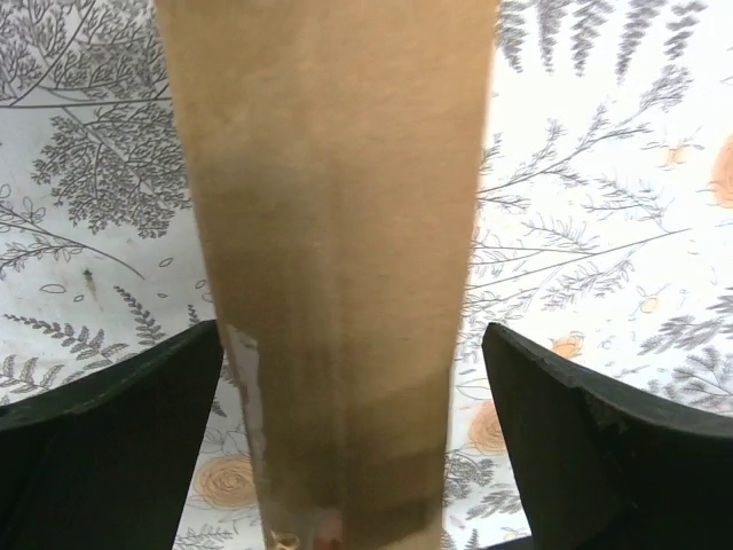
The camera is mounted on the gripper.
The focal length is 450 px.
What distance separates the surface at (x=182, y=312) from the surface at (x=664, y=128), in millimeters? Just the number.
213
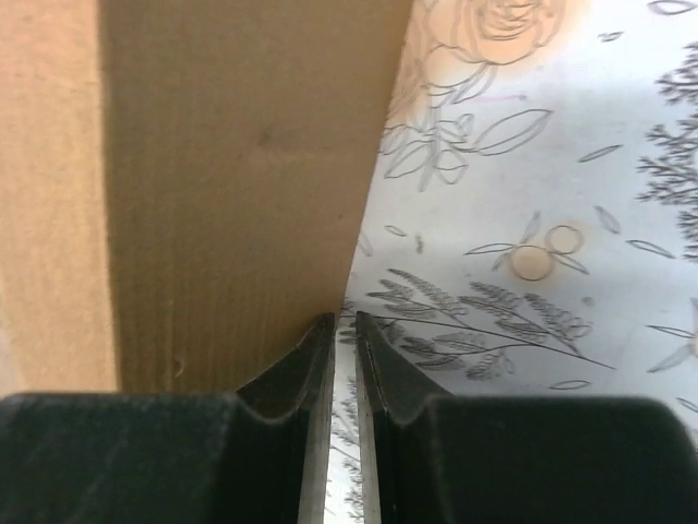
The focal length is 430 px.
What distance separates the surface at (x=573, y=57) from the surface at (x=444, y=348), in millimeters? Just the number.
91
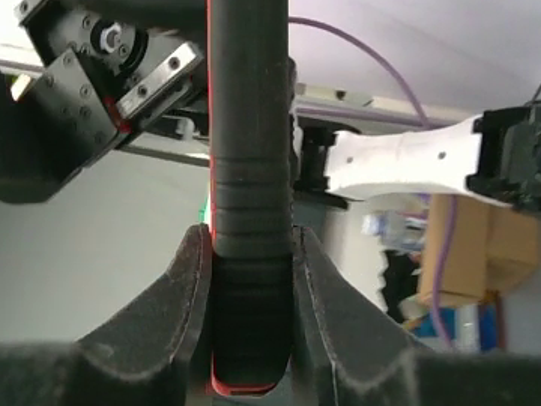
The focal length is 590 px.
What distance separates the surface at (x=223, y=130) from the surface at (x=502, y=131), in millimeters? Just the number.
369
